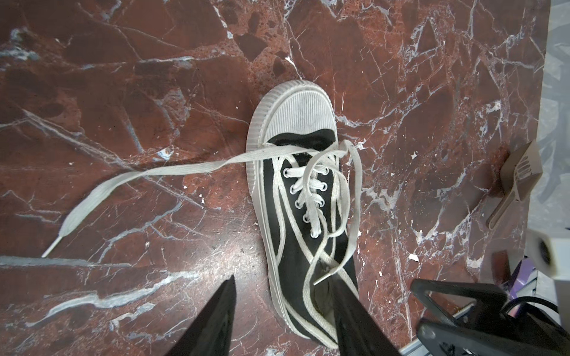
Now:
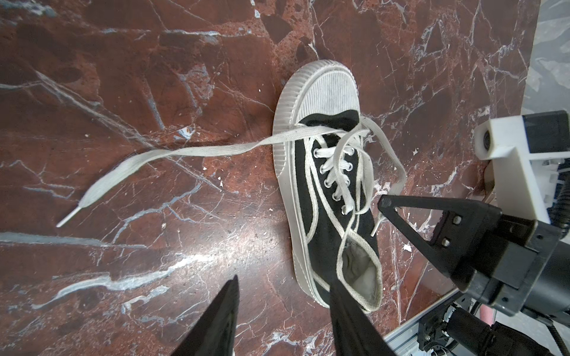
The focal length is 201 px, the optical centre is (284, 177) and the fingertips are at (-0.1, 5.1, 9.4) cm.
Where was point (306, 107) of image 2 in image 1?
[275, 127]
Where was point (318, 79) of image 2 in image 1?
[287, 99]
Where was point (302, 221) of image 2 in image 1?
[271, 243]
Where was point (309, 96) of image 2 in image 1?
[277, 116]
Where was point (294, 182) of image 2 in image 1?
[263, 202]
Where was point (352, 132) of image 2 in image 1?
[325, 151]
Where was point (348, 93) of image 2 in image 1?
[321, 112]
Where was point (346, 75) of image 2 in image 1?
[318, 94]
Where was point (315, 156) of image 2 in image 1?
[285, 176]
